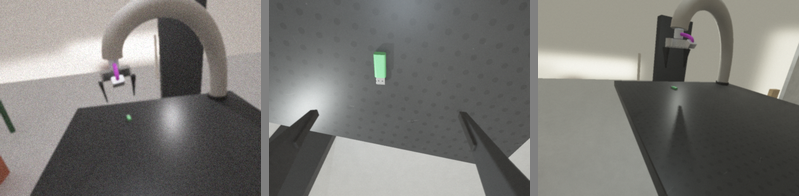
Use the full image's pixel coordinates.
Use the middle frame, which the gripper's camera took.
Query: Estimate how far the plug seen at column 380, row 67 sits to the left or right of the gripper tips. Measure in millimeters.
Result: Should be 18 mm to the left.
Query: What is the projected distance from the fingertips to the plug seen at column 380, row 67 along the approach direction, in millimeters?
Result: I'd say 101 mm.
